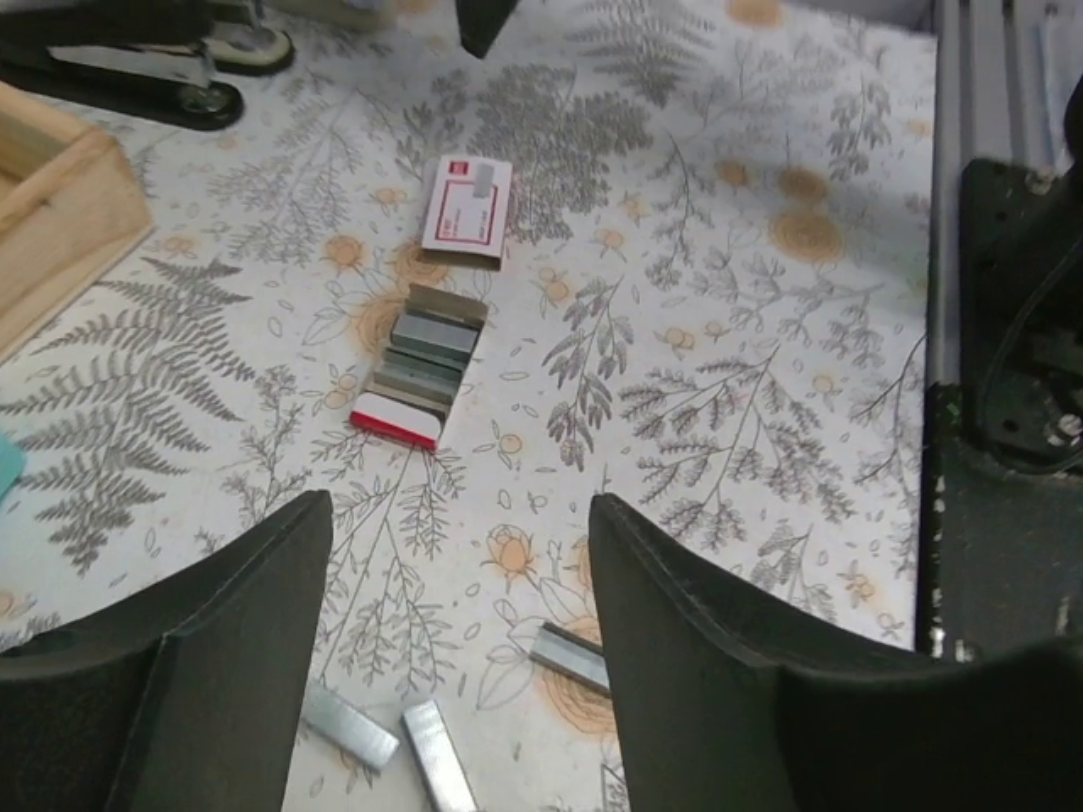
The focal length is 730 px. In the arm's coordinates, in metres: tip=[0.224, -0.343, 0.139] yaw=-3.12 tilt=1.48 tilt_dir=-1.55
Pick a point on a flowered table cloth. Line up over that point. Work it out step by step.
Flowered table cloth: pixel (694, 373)
Where the gripper would land: (448, 677)
Offset right in the image ≈ 0.109 m
Offset up in the image ≈ 0.135 m
Image right, in the arm's axes = (cos(yaw), sin(yaw)) = (cos(-3.12), sin(-3.12)) = (-1.000, -0.022)
Image up, in the arm's axes = (-sin(yaw), cos(yaw)) = (0.022, -1.000)
Move = offset right × image right + offset up × image up = 0.109 × (-1.000, -0.022) + 0.135 × (0.022, -1.000) = (-0.106, -0.137) m
Target = tip + move = (0.224, -0.343) + (-0.106, -0.137) = (0.118, -0.480) m
Distance to move = √((-0.106)² + (-0.137)²) = 0.173 m
Lined up before moving (within 0.02 m)? 0.173 ≥ 0.02, so no
